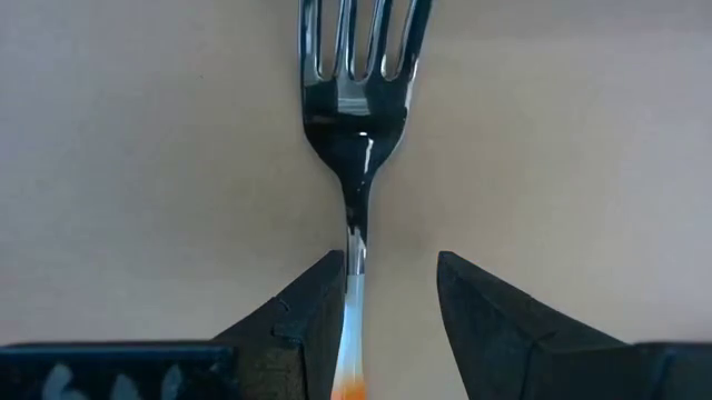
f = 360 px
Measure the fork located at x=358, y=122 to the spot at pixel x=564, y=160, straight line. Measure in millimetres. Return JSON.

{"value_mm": 85}

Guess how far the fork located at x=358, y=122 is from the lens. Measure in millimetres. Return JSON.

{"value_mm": 103}

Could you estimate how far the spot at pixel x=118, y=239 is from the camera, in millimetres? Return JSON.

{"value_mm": 133}

